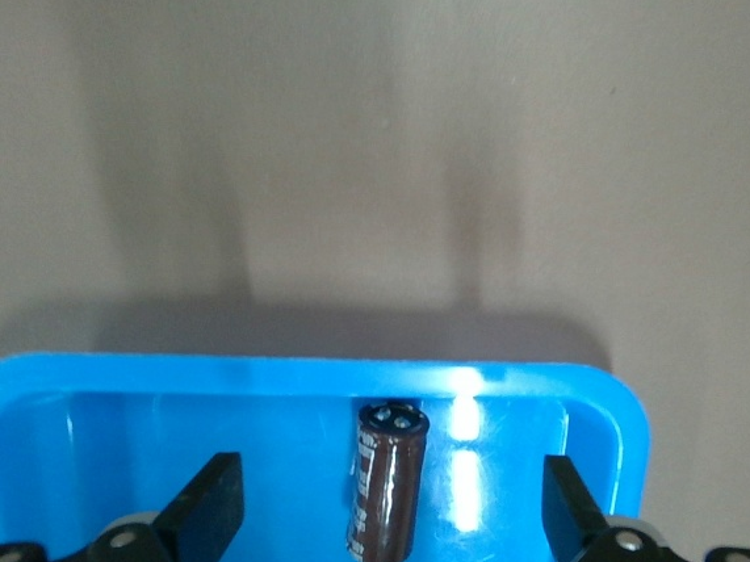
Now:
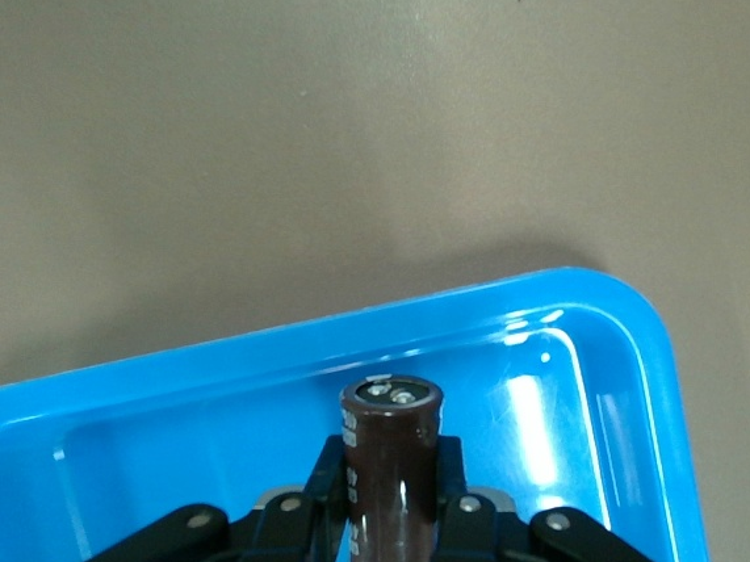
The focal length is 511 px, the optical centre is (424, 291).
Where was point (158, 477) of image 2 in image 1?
[161, 449]
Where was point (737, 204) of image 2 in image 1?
[728, 324]
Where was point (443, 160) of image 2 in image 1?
[494, 226]
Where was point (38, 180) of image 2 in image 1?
[89, 144]
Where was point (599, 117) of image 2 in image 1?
[641, 222]
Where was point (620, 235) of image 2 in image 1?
[626, 328]
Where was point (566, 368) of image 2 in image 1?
[549, 428]
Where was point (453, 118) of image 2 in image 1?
[514, 190]
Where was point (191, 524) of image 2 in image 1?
on the gripper
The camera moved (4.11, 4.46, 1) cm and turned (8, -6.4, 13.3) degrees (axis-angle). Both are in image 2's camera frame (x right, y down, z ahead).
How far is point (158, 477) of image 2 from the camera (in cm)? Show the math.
In image 1: (161, 449)
Lens distortion: small
With the camera's turn undone = (161, 449) rotated by (-8, 6.4, -13.3) degrees = (267, 573)
Parallax in x = 267 - 158 = 109 px
Pixels from centre = 267 - 424 = -157 px
Depth = (focal length · move right - pixels from centre · move ahead) / parallax = (511 · 4.11 - (-157) · 1) / 109 = (2100.21 - (-157)) / 109 = 2257.21 / 109 = 20.7 cm
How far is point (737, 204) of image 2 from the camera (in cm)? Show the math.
In image 1: (728, 324)
Lens distortion: small
With the camera's turn undone = (728, 324) rotated by (-8, 6.4, -13.3) degrees = (822, 317)
Parallax in y = 317 - 204 = 113 px
Pixels from centre = 317 - 291 = 26 px
Depth = (focal length · move down - pixels from centre · move ahead) / parallax = (511 · 4.46 - 26 · 1) / 113 = (2279.06 - 26) / 113 = 2253.06 / 113 = 19.9 cm
